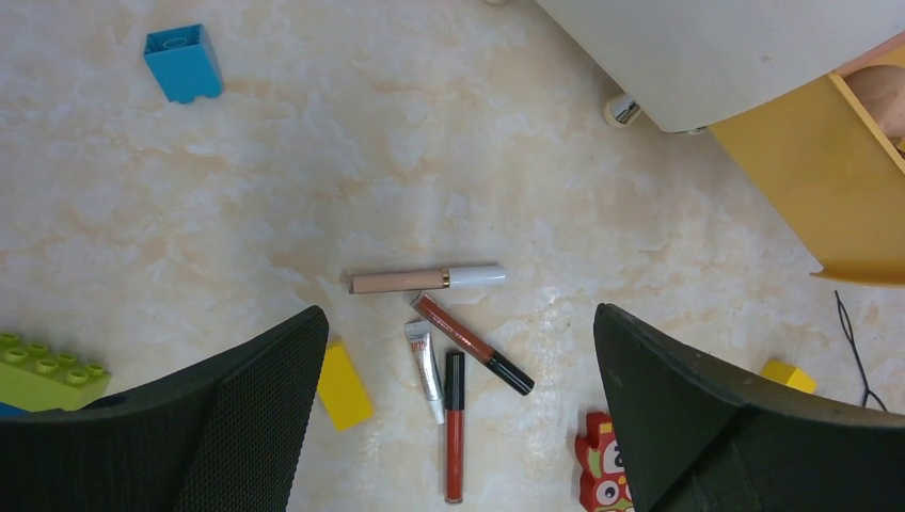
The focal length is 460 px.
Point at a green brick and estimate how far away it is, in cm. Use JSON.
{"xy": [48, 381], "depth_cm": 24.6}
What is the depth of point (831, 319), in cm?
38.6
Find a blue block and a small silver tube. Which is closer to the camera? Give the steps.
Blue block: at (180, 59), depth: about 25.8 cm
Small silver tube: at (419, 340), depth: about 30.9 cm
Comparison: 25.8 < 30.9
Closer: blue block
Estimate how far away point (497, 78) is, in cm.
32.4
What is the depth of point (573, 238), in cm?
33.8
